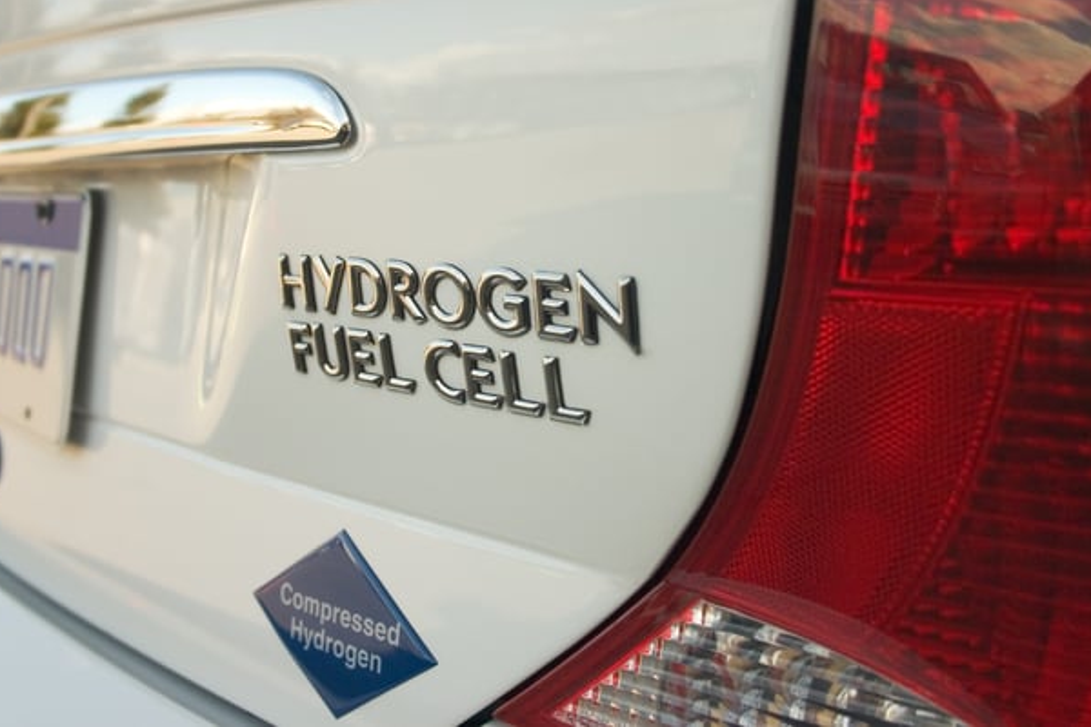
the blue diamond sticker camera depth:
95.0 cm
viewer distance to the license plate:
122.3 cm
range to the hydrogen fuel cell badge at <451, 311>:
87.5 cm
